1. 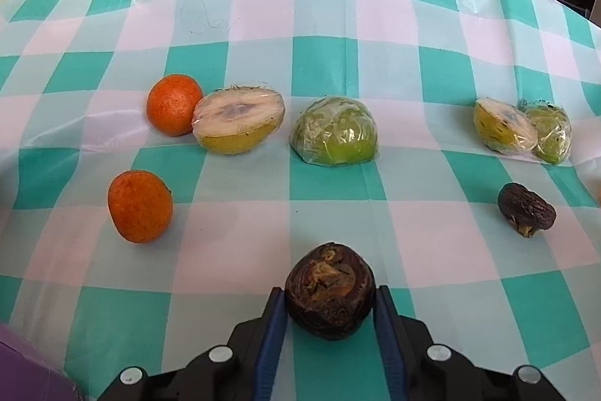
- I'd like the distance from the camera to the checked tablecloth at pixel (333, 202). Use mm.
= 175
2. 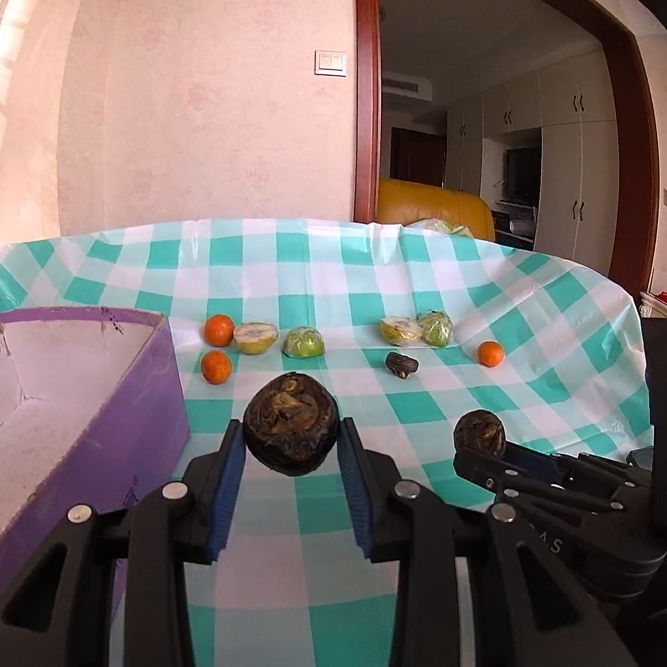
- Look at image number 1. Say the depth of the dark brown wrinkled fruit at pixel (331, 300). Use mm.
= 110
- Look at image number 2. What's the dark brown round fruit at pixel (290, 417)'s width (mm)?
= 34
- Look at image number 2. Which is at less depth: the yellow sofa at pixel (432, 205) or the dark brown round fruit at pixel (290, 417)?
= dark brown round fruit
